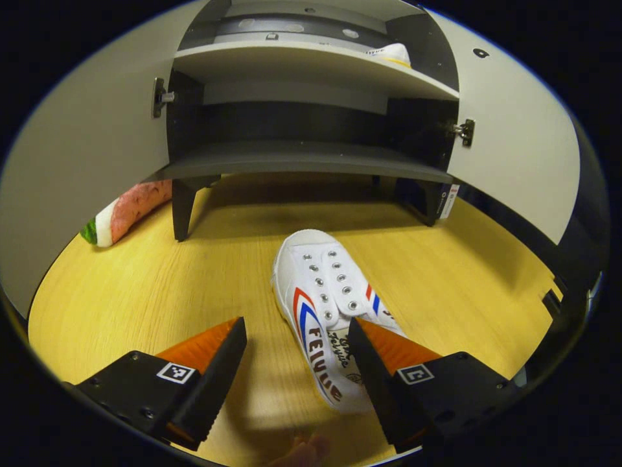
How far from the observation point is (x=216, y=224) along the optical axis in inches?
12.29

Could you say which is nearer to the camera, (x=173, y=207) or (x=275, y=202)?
(x=173, y=207)

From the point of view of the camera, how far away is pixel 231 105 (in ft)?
1.161

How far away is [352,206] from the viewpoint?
40.4 centimetres

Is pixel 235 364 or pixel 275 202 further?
pixel 275 202

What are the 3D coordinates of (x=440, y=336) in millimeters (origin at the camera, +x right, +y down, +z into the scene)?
(146, 127, 168)

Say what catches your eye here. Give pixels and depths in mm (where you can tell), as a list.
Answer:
- wooden floor (175, 292): 188 mm
- shoe cabinet (299, 162): 231 mm
- white shoe (319, 305)
- watermelon-patterned cushion (127, 211): 246 mm

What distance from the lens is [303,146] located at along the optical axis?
34.5 centimetres

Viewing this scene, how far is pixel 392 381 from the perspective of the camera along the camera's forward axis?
6.7 centimetres

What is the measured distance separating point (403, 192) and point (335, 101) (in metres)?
0.293

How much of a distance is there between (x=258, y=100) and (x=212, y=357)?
0.503 metres

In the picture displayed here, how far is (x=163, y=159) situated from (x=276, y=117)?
31.4cm

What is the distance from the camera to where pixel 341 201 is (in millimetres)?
420

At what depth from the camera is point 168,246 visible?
25.1 cm

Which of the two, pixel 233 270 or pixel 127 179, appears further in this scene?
pixel 233 270

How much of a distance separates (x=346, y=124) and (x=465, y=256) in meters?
0.423

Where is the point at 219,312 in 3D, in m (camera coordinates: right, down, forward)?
(-0.091, 0.091, 0.180)

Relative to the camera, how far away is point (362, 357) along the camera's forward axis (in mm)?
108
